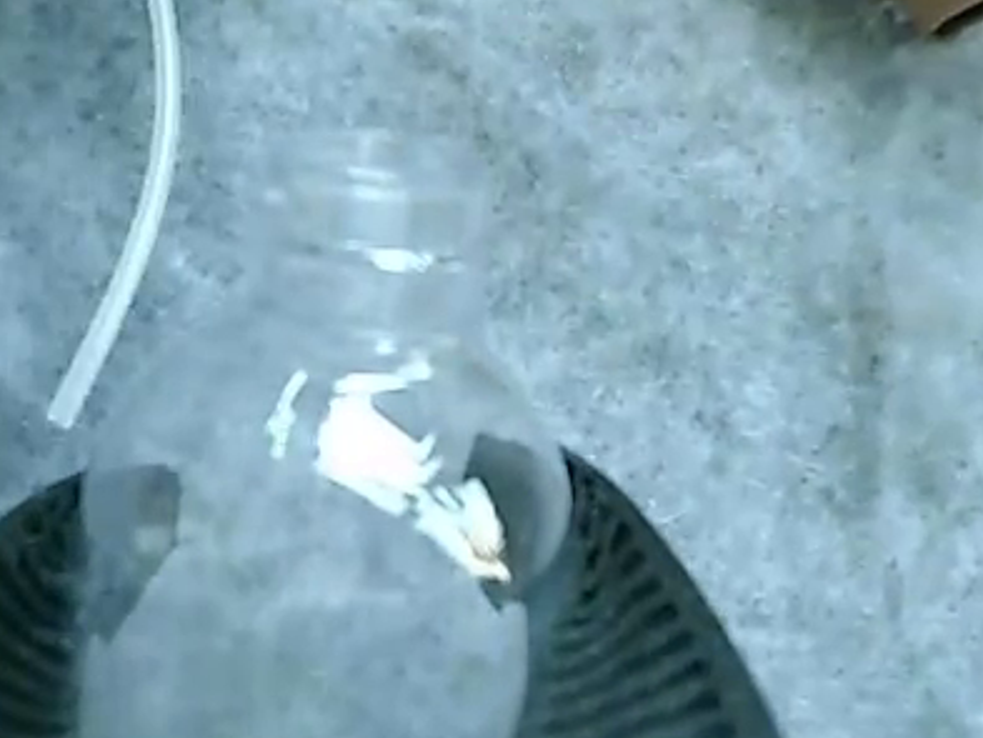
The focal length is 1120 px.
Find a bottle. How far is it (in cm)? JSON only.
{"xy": [323, 491], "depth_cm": 10.5}
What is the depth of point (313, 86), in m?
0.161
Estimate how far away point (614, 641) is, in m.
0.097
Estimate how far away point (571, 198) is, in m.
0.165
